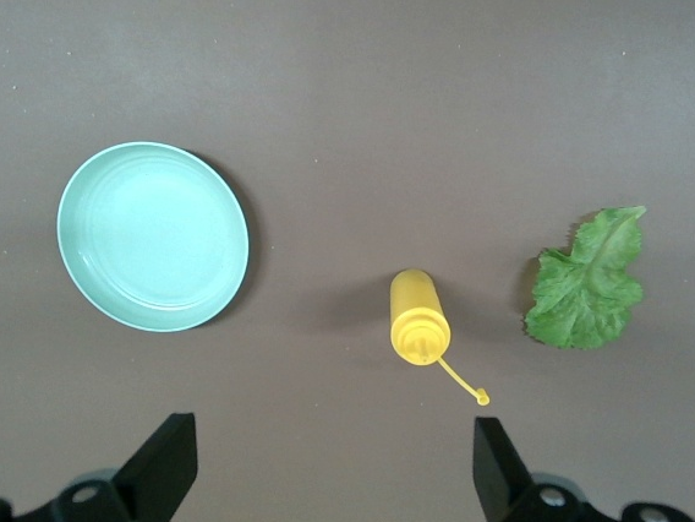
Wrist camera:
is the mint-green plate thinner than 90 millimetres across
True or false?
False.

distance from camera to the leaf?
About 500 millimetres.

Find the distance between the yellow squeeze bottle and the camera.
About 366 millimetres.

